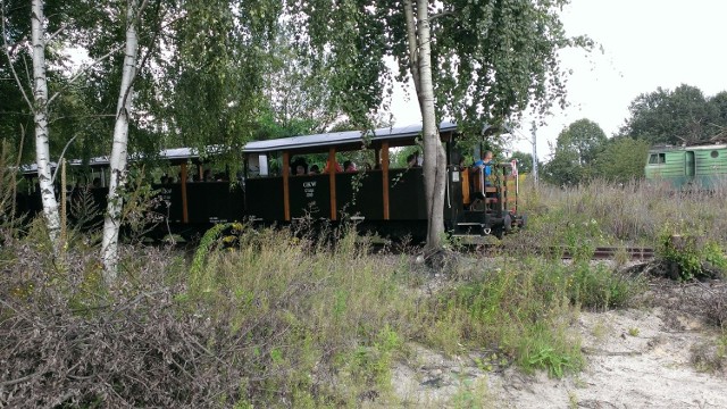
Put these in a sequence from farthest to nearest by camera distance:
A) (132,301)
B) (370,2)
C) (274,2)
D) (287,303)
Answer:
(370,2) > (274,2) > (287,303) > (132,301)

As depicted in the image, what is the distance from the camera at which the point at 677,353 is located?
6133mm

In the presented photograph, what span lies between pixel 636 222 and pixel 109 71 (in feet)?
35.1

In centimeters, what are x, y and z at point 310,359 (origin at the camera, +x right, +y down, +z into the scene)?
(-40, 116, 465)

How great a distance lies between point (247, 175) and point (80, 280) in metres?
10.8

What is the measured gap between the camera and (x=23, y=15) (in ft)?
35.0

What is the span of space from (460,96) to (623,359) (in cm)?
526

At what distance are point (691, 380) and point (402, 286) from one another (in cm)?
306

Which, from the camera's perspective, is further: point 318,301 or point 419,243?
point 419,243

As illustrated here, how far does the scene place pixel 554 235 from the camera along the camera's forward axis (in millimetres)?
8367

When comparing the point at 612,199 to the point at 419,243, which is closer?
the point at 419,243

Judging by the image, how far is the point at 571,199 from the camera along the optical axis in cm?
1655

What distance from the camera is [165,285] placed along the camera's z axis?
3.95 m

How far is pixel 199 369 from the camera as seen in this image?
12.1ft

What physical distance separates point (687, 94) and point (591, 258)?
53.7 meters

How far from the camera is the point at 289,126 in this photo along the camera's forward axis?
27141 mm

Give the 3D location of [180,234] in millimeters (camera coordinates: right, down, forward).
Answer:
(-4681, 768, 15859)

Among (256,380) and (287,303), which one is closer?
(256,380)

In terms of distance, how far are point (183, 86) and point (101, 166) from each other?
8.56 m

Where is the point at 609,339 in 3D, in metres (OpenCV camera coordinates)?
(2.50, 1.37, 6.32)

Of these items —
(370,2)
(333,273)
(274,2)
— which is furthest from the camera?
(370,2)

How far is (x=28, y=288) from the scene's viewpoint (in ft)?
11.8

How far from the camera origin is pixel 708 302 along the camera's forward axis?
265 inches
